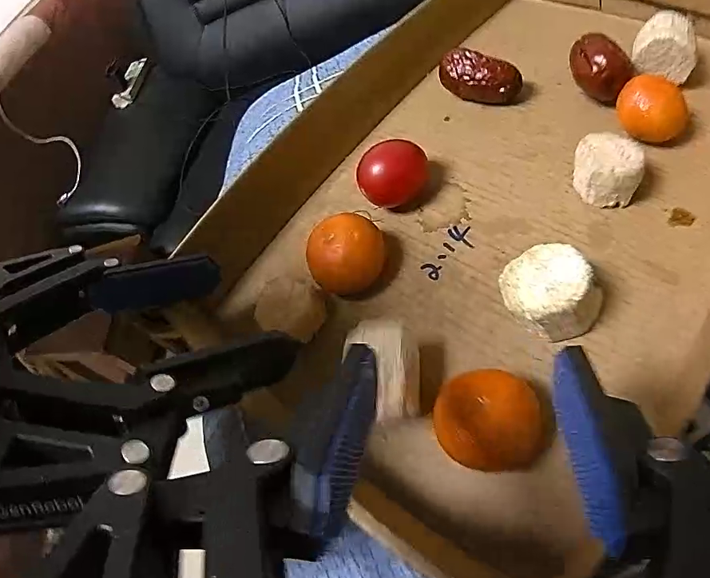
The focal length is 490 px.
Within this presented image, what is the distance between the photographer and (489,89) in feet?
0.729

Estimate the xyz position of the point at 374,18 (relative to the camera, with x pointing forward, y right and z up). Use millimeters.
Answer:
(986, 21, 599)

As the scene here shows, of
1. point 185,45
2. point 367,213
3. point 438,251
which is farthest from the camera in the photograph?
point 185,45

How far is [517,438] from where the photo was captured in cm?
13.8

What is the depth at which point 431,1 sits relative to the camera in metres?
0.252

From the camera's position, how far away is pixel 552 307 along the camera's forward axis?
0.149 meters

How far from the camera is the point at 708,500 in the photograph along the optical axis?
57 mm

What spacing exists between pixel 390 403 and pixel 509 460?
0.042m

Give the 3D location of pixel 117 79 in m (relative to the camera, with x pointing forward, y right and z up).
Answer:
(1.141, -0.677, 0.528)

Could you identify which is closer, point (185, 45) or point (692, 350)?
point (692, 350)

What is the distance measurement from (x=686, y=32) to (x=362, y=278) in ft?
0.636

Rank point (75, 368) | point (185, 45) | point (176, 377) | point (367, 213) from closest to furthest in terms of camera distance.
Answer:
point (176, 377) → point (367, 213) → point (75, 368) → point (185, 45)

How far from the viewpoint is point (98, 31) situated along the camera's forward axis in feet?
3.597

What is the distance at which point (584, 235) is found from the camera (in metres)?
0.180

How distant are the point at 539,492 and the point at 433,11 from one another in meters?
0.258

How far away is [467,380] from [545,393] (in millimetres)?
34

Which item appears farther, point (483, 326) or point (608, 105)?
point (608, 105)

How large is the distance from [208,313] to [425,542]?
155 millimetres

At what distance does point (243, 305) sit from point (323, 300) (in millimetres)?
48

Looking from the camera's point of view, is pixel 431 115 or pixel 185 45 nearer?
pixel 431 115

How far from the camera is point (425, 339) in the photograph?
187 mm

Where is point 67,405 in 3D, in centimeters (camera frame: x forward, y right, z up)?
(11.5, -8.0, -3.3)

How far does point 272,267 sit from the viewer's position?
0.792ft
